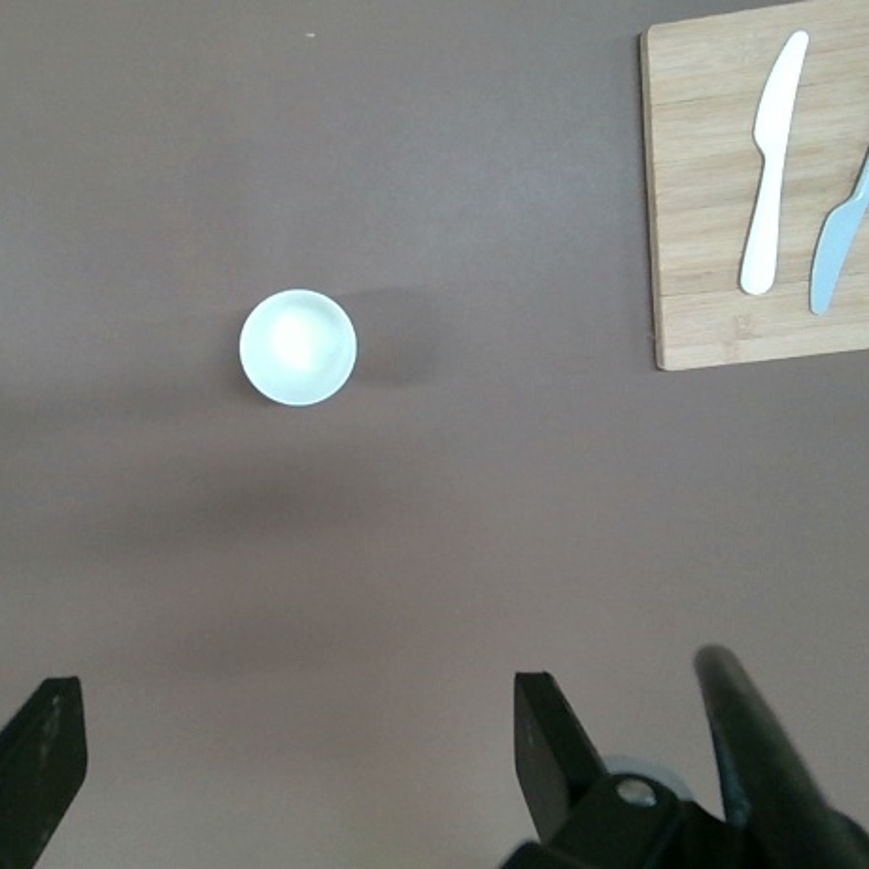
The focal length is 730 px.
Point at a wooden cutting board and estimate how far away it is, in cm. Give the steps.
Location: (705, 65)
Edges: (792, 5), (811, 354)
Apparent span = √((811 - 792)² + (354 - 5)²) = 350 px
Real span ≈ 23.7 cm
Depth = focal length × real span / apparent span = 730 × 23.7 / 350 = 49.4 cm
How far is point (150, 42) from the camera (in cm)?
52.4
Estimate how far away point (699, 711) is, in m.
0.599
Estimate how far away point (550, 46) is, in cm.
51.0
